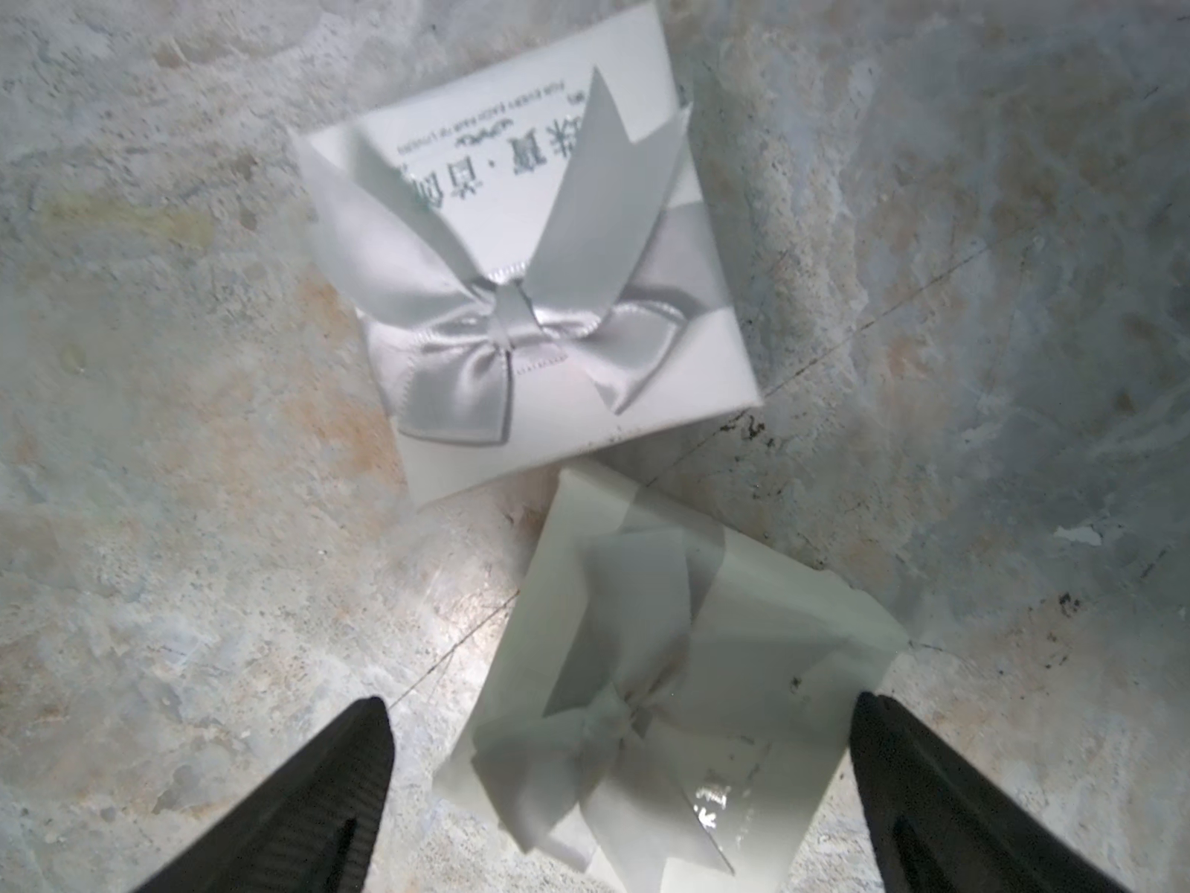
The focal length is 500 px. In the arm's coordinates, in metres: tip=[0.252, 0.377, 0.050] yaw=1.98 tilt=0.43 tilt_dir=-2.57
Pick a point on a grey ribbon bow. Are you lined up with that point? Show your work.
Grey ribbon bow: at (620, 274)
Going straight down, the gripper lands at: (625, 632)
Offset right in the image ~ 0.001 m
Offset up in the image ~ 0.079 m
Image right, in the arm's axes = (cos(yaw), sin(yaw)) = (cos(1.98), sin(1.98)) = (-0.398, 0.917)
Image up, in the arm's axes = (-sin(yaw), cos(yaw)) = (-0.917, -0.398)
Move = offset right * image right + offset up * image up = 0.001 * (-0.398, 0.917) + 0.079 * (-0.917, -0.398) = (-0.073, -0.031) m
Target = tip + move = (0.252, 0.377) + (-0.073, -0.031) = (0.179, 0.346) m
Length of the move = sqrt((-0.073)**2 + (-0.031)**2) = 0.079 m
Lined up (within 0.02 m)? 0.079 >= 0.02, so no
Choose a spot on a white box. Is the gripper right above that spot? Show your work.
White box: at (442, 135)
Going straight down, the gripper lands at: (625, 632)
Offset right in the image ~ -0.035 m
Offset up in the image ~ 0.106 m
Image right, in the arm's axes = (cos(yaw), sin(yaw)) = (cos(1.98), sin(1.98)) = (-0.398, 0.917)
Image up, in the arm's axes = (-sin(yaw), cos(yaw)) = (-0.917, -0.398)
Move = offset right * image right + offset up * image up = -0.035 * (-0.398, 0.917) + 0.106 * (-0.917, -0.398) = (-0.083, -0.074) m
Target = tip + move = (0.252, 0.377) + (-0.083, -0.074) = (0.169, 0.303) m
Length of the move = sqrt((-0.083)**2 + (-0.074)**2) = 0.111 m
Lined up (within 0.02 m)? 0.111 >= 0.02, so no
